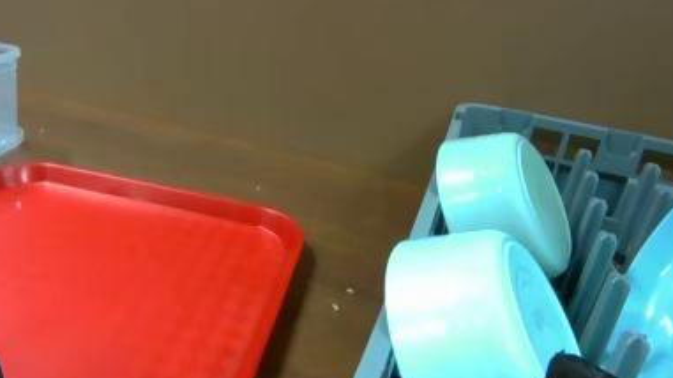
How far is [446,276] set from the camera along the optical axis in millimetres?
227

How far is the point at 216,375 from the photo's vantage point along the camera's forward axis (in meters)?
0.34

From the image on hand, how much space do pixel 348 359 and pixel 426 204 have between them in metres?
0.11

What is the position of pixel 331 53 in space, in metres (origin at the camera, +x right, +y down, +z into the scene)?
(-0.007, -0.144, 0.611)

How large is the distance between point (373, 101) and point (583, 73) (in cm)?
20.0

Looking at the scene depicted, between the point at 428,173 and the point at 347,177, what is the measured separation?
88 mm

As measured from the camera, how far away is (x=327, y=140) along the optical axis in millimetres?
653

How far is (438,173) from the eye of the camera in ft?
1.26

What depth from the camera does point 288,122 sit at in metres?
0.66

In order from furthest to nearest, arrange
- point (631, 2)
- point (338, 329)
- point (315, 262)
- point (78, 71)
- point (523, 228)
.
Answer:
point (78, 71) → point (631, 2) → point (315, 262) → point (338, 329) → point (523, 228)

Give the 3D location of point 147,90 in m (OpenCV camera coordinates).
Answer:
(-0.237, -0.123, 0.693)

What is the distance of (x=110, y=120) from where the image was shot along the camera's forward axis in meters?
0.68

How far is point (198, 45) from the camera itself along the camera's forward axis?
25.54 inches

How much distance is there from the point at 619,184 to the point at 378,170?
23.3cm

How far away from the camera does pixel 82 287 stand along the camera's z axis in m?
0.39

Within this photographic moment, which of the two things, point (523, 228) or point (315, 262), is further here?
point (315, 262)

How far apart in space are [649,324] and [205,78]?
1.638 feet

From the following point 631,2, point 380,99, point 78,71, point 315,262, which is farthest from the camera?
point 78,71

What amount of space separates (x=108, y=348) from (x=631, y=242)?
446mm

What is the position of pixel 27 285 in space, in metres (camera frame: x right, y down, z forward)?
(-0.219, 0.069, 0.385)

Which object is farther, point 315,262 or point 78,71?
point 78,71

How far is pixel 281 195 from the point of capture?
56.8 centimetres

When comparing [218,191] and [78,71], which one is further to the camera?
[78,71]
